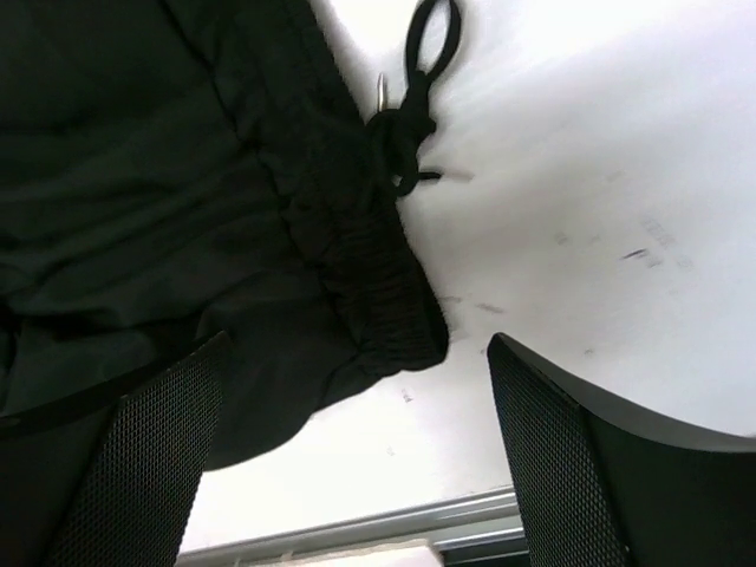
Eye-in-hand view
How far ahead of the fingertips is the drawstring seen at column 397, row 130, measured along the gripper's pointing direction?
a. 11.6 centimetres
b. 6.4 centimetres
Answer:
b
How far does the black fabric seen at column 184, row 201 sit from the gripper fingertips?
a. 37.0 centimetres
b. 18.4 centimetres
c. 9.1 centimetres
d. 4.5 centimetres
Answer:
c
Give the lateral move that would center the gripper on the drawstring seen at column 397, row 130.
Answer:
Right 1.2 centimetres
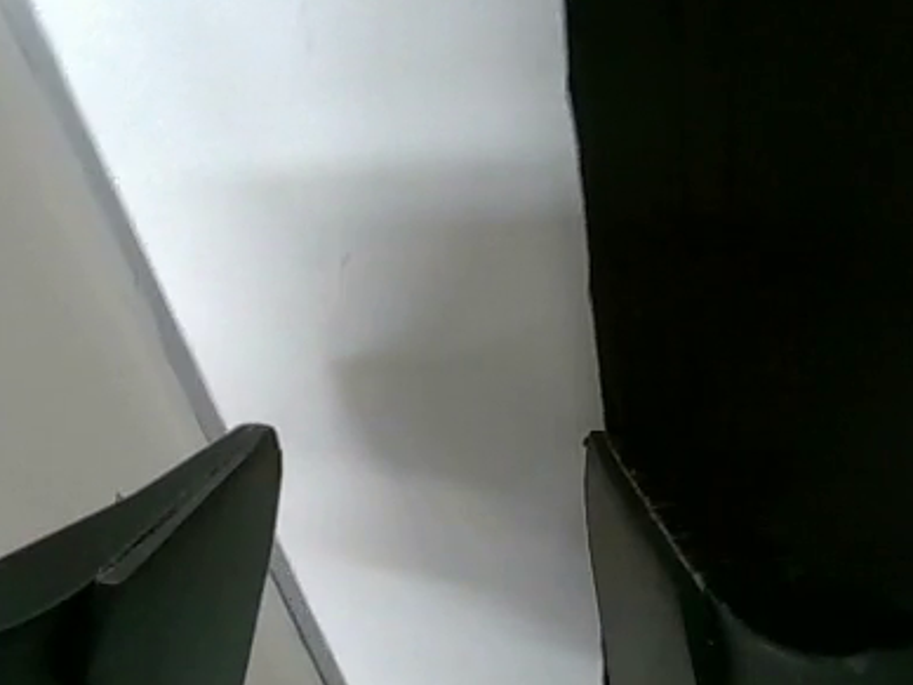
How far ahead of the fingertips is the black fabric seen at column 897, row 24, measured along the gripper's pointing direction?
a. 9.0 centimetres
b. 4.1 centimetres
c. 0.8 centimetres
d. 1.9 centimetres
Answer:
c
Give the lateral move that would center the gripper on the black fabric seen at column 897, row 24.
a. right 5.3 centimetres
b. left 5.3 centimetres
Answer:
a
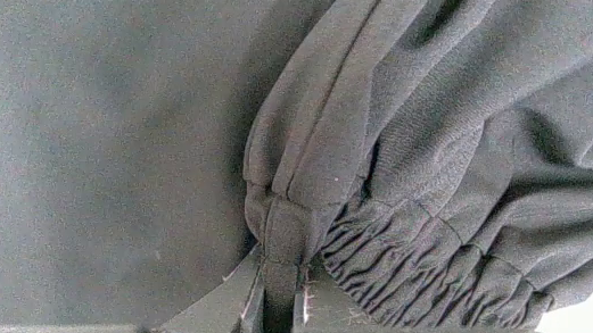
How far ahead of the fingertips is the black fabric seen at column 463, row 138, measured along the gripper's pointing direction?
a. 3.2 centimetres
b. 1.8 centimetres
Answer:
a
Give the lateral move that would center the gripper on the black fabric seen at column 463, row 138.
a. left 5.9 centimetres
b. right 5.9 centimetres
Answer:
b
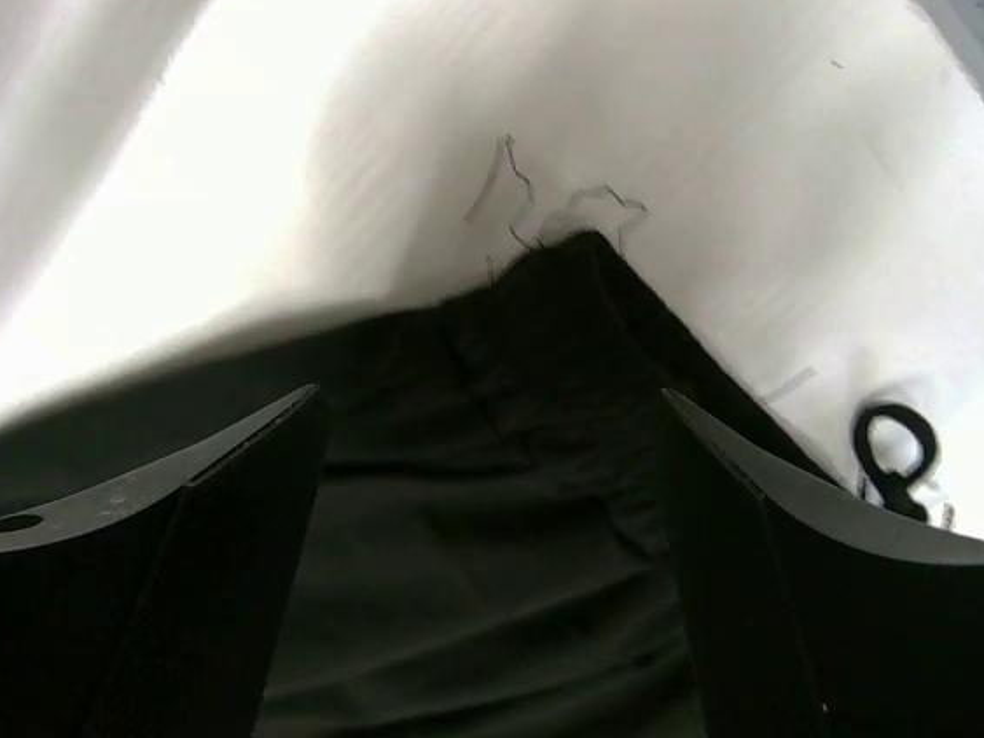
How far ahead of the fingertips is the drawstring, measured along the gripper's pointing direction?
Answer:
1.0 centimetres
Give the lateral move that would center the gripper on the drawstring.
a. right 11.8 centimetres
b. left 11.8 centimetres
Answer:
a
